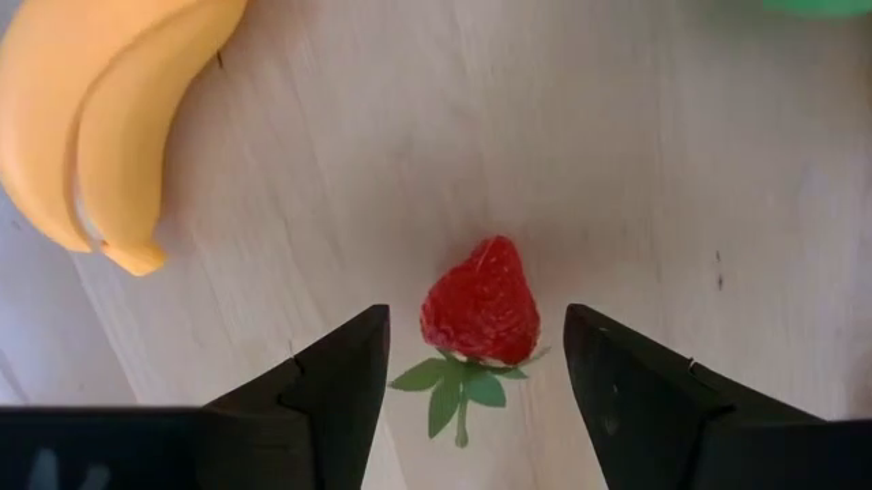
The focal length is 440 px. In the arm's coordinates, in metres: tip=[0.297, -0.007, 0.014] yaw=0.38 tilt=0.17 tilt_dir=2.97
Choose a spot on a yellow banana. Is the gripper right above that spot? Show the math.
Yellow banana: at (96, 123)
Going straight down, the gripper lands at: (481, 326)
Offset right in the image: about -0.087 m
Offset up in the image: about 0.050 m
Image right, in the arm's axes = (cos(yaw), sin(yaw)) = (cos(0.38), sin(0.38)) = (0.929, 0.371)
Image up, in the arm's axes = (-sin(yaw), cos(yaw)) = (-0.371, 0.929)
Move = offset right * image right + offset up * image up = -0.087 * (0.929, 0.371) + 0.050 * (-0.371, 0.929) = (-0.099, 0.014) m
New position = tip + move = (0.297, -0.007) + (-0.099, 0.014) = (0.198, 0.007) m
Length of the move = sqrt((-0.099)^2 + 0.014^2) = 0.100 m
Lined up (within 0.02 m)? 0.100 >= 0.02, so no
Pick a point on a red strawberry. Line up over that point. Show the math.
Red strawberry: at (480, 302)
Going straight down, the gripper lands at: (481, 326)
Offset right in the image: about 0.000 m
Offset up in the image: about 0.009 m
Image right, in the arm's axes = (cos(yaw), sin(yaw)) = (cos(0.38), sin(0.38)) = (0.929, 0.371)
Image up, in the arm's axes = (-sin(yaw), cos(yaw)) = (-0.371, 0.929)
Move = offset right * image right + offset up * image up = 0.000 * (0.929, 0.371) + 0.009 * (-0.371, 0.929) = (-0.003, 0.008) m
New position = tip + move = (0.297, -0.007) + (-0.003, 0.008) = (0.294, 0.001) m
Length of the move = sqrt((-0.003)^2 + 0.008^2) = 0.009 m
Lined up to begin with (within 0.02 m)? 0.009 < 0.02, so yes
